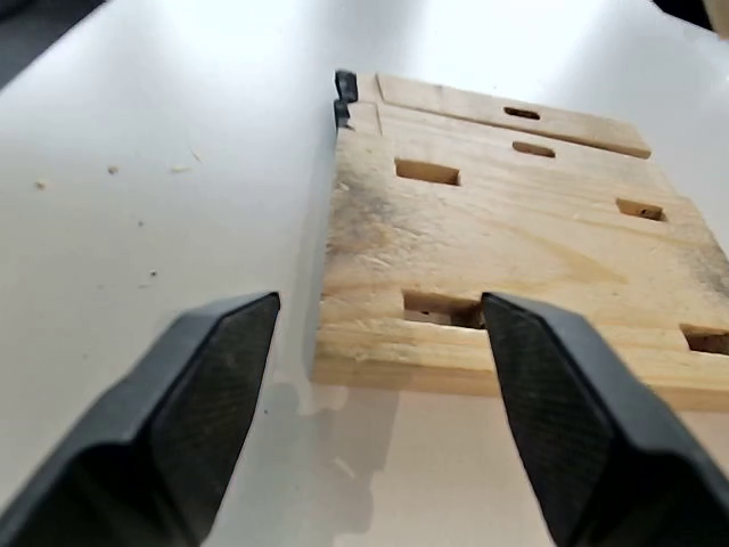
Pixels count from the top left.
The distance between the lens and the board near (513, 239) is 16.0 cm.
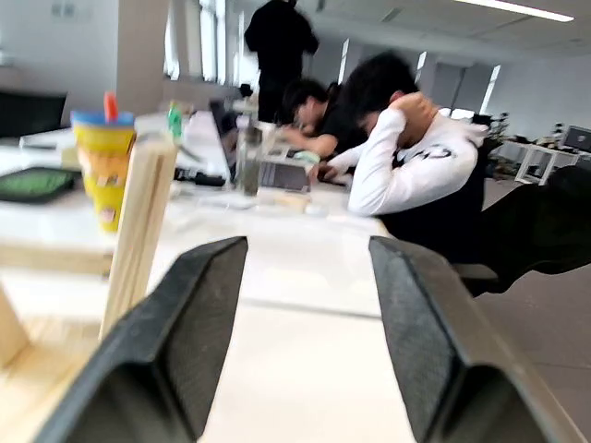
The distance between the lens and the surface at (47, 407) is 24.0 cm.
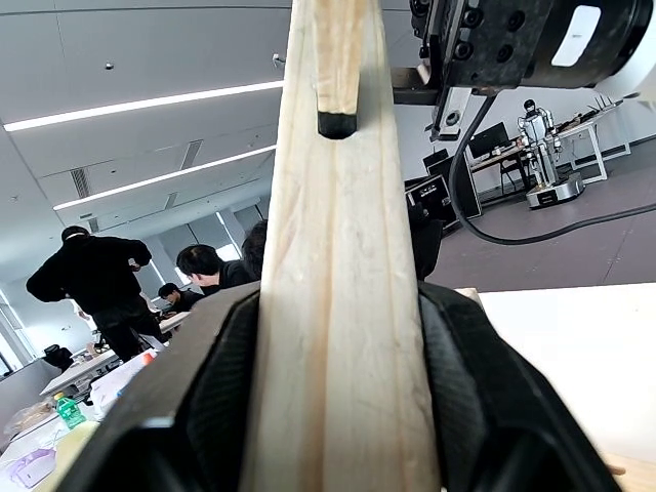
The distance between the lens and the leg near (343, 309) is 7.6 cm.
